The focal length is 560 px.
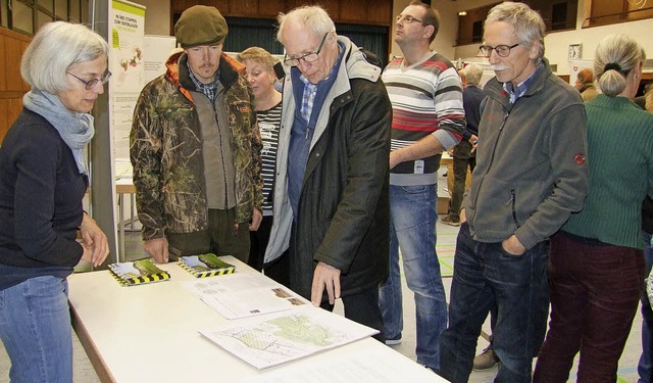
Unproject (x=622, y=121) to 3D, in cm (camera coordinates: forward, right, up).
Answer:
(182, 96, 23)

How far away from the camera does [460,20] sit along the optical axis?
1460 cm

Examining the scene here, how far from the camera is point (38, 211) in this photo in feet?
4.13

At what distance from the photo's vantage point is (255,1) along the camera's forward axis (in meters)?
13.4

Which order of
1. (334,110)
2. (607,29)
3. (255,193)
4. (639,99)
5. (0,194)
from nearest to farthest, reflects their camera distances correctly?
(0,194)
(334,110)
(255,193)
(639,99)
(607,29)

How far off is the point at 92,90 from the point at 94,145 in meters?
0.93

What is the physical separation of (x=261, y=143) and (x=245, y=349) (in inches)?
49.1

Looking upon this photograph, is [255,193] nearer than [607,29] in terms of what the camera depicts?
Yes

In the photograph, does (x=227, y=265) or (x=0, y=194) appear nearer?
(x=0, y=194)

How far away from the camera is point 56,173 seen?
1317 mm

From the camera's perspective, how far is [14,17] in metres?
7.83

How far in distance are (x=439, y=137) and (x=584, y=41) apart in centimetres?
909

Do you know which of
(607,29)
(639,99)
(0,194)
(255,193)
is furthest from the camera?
(607,29)

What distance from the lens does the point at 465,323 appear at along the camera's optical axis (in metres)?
2.07

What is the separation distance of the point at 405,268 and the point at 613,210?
0.99 m

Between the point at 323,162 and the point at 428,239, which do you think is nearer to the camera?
the point at 323,162

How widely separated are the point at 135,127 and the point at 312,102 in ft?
2.32

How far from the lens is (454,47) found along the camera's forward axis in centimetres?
1487

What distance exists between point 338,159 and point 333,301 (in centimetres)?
43

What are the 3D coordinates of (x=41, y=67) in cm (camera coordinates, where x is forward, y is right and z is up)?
(133, -68, 29)

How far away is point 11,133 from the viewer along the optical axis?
4.24ft

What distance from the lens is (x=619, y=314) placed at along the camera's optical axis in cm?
186

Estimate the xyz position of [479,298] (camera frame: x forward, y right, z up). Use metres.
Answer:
(2.03, 0.55, -0.39)
